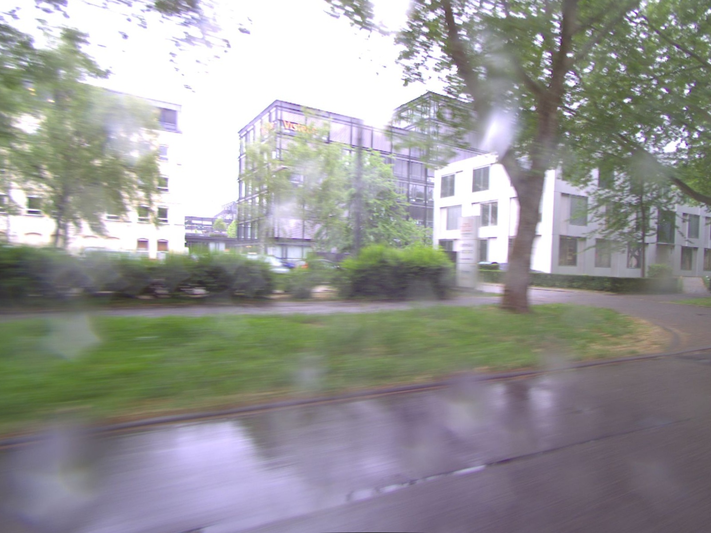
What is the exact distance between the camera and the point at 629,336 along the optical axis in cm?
966

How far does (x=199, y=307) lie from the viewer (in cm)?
1138

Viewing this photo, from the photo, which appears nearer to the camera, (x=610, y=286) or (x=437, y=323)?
(x=437, y=323)

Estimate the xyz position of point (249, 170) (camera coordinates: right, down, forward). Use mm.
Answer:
(-8093, -7084, 33977)

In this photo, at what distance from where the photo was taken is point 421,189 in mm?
77959

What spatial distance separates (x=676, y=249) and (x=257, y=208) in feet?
142

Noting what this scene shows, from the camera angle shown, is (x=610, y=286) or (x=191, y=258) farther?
(x=610, y=286)

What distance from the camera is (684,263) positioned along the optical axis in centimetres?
4647

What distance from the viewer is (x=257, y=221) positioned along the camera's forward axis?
36.2 meters

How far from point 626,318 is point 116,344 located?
40.4 ft

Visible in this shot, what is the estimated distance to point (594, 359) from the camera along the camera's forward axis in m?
7.66

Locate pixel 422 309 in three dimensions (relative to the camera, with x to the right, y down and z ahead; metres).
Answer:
(1.90, 1.17, 12.24)

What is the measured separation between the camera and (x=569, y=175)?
95.2 ft

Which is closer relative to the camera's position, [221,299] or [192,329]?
[192,329]

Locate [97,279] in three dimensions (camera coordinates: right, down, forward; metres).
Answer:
(-6.78, 0.33, 11.86)

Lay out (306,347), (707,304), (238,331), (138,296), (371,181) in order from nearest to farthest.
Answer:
(306,347), (238,331), (138,296), (707,304), (371,181)

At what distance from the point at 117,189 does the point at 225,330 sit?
18.3m

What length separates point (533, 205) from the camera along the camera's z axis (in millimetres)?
11902

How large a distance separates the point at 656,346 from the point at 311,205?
27.2 m

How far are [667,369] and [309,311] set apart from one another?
7.49m

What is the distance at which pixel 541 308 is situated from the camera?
12.2m

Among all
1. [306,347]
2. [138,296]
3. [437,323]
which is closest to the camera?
[306,347]

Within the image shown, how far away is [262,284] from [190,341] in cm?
628
